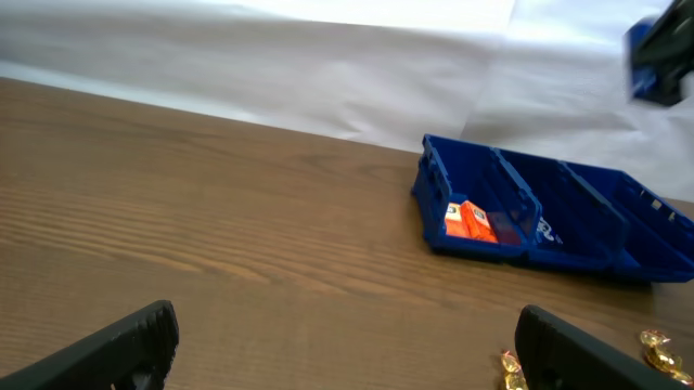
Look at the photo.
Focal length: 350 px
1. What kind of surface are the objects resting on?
They are resting on a brown tabletop with a wood-grain look.
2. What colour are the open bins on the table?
Dark blue
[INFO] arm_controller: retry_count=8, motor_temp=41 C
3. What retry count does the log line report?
8
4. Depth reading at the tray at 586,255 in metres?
0.406 meters, roughly.
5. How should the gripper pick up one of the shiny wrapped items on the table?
Close the fingers gently around its middle so the wrapper and contents are not crushed.
